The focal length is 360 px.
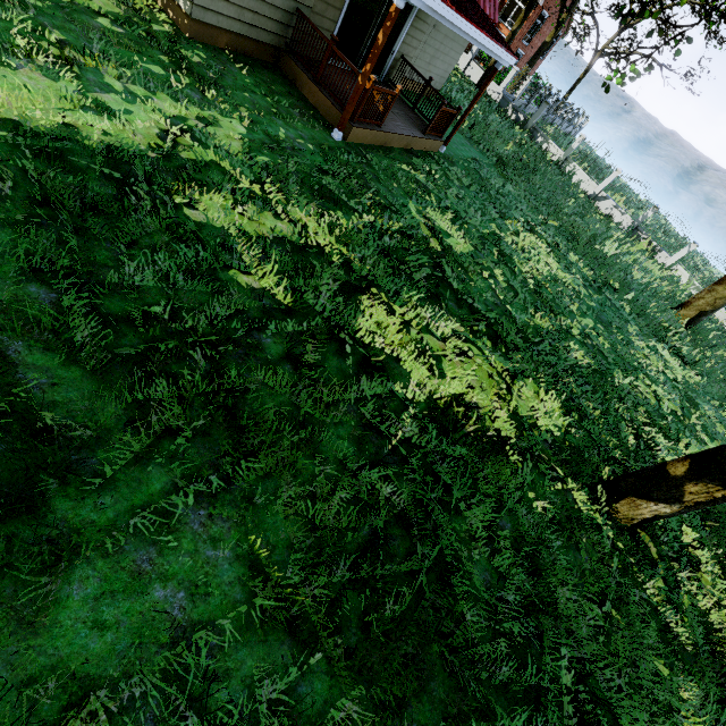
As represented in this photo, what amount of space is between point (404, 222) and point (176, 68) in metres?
5.26

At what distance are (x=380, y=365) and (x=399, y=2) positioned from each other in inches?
282

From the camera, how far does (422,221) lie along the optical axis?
8.85 metres

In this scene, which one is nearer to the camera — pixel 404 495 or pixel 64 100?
pixel 404 495

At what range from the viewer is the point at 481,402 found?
18.8 ft

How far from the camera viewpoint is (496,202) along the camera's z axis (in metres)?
12.9

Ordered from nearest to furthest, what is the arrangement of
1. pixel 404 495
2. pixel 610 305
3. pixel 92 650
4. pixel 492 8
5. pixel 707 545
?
pixel 92 650 → pixel 404 495 → pixel 707 545 → pixel 610 305 → pixel 492 8

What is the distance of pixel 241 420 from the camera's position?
3758 millimetres

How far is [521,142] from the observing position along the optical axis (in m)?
20.5

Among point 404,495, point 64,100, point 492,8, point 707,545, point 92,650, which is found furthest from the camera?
point 492,8

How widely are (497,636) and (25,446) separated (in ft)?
15.6

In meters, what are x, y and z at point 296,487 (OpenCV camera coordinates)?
(-0.67, 1.25, 3.65)

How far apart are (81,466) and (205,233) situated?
3.34 metres

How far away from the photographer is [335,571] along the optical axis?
11.1ft

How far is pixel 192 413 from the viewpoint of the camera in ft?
11.7

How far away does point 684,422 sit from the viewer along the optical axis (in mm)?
10312

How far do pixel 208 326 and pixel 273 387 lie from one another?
104 cm

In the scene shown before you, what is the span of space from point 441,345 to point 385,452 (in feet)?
8.63

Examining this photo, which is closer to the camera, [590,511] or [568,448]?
[590,511]

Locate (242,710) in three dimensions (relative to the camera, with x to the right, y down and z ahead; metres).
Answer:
(-0.87, 2.51, 2.62)

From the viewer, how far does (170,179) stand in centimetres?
520

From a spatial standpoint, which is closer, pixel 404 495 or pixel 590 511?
pixel 404 495

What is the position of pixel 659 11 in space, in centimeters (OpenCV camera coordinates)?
(612, -725, 749)
